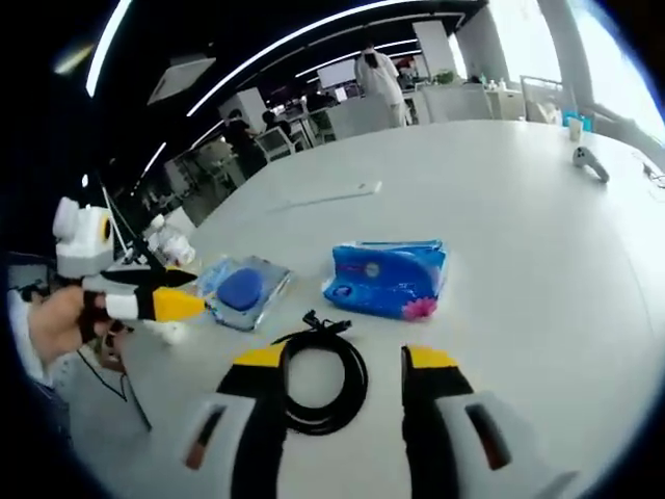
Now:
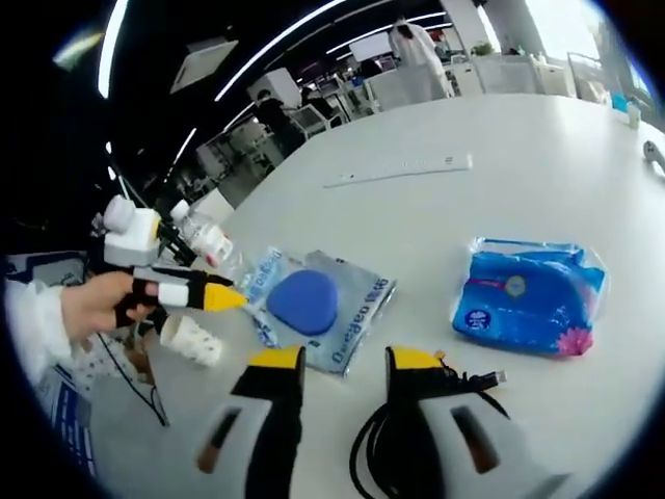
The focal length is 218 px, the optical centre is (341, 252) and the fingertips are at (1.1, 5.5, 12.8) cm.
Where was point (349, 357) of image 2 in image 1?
[258, 318]
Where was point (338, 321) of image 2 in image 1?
[259, 299]
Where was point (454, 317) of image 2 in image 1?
[325, 290]
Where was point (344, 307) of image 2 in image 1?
[263, 290]
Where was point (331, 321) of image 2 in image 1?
[255, 300]
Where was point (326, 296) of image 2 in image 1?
[254, 284]
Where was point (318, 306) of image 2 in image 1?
[248, 291]
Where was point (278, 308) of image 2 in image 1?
[224, 295]
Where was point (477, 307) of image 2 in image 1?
[344, 284]
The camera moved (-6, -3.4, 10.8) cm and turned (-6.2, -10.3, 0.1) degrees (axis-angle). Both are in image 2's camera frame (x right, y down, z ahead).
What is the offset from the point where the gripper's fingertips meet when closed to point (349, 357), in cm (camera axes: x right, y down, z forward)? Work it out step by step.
In image 1: (258, 318)
Lens distortion: small
Corrected for the turn = (258, 318) rotated by (6.2, 10.3, -0.1) degrees = (302, 290)
Parallax in y = 290 - 357 = -67 px
Pixels from centre = 290 - 252 = 38 px
Depth = (focal length * move down - pixels from centre * move ahead) / parallax = (218 * (-3.4) - 38 * 10.8) / (-67) = (-741.2 - 410.4) / (-67) = -1151.6 / (-67) = 17.2 cm
Right of the camera ~ 0.7 cm
Down from the camera ~ 9.0 cm
From the fingertips = (right, down, depth) - fingertips = (0.7, 9.0, 17.2) - (1.1, 5.5, 12.8) = (-0.4, 3.5, 4.4) cm
Would the fingertips close on that exact spot? no
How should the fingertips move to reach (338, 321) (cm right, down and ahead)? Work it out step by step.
In image 1: (259, 299)
Lens distortion: small
Corrected for the turn = (259, 299) rotated by (6.2, 10.3, -0.1) degrees = (302, 273)
Parallax in y = 273 - 321 = -48 px
Pixels from centre = 273 - 252 = 21 px
Depth = (focal length * move down - pixels from centre * move ahead) / parallax = (218 * (-3.4) - 21 * 10.8) / (-48) = (-741.2 - 226.8) / (-48) = -968 / (-48) = 20.2 cm
Right of the camera ~ -0.3 cm
Down from the camera ~ 6.6 cm
From the fingertips = (right, down, depth) - fingertips = (-0.3, 6.6, 20.2) - (1.1, 5.5, 12.8) = (-1.4, 1.1, 7.4) cm
Would the fingertips close on that exact spot? no
